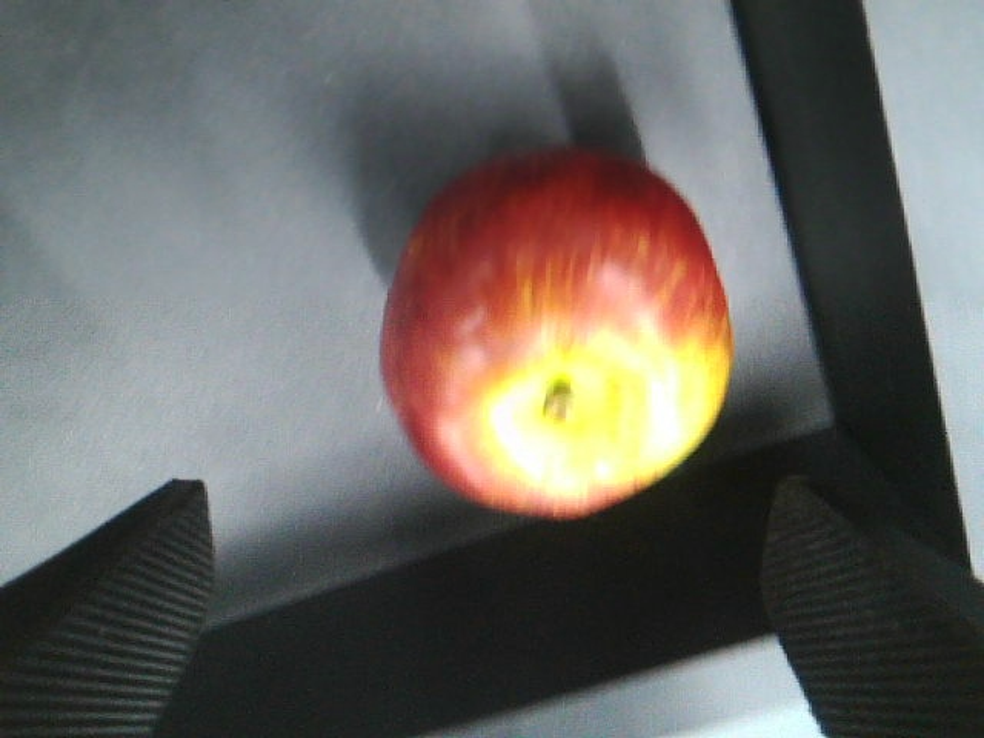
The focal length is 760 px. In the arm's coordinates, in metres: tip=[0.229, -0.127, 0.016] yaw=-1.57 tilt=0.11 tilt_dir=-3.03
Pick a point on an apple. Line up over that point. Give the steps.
Apple: at (555, 342)
Spot straight below the gripper: (488, 443)
Gap right in the picture ≈ 0.012 m
Gap up in the picture ≈ 0.021 m
Picture right, in the arm's axes = (cos(yaw), sin(yaw)) = (cos(-1.57), sin(-1.57)) = (0.001, -1.000)
Picture up, in the arm's axes = (-sin(yaw), cos(yaw)) = (1.000, 0.001)
Move = gap right × picture right + gap up × picture up = 0.012 × (0.001, -1.000) + 0.021 × (1.000, 0.001) = (0.021, -0.012) m
Goal = tip + move = (0.229, -0.127) + (0.021, -0.012) = (0.250, -0.139) m
Distance to move = √(0.021² + (-0.012)²) = 0.024 m
Lined up before moving (within 0.02 m)? 0.024 ≥ 0.02, so no
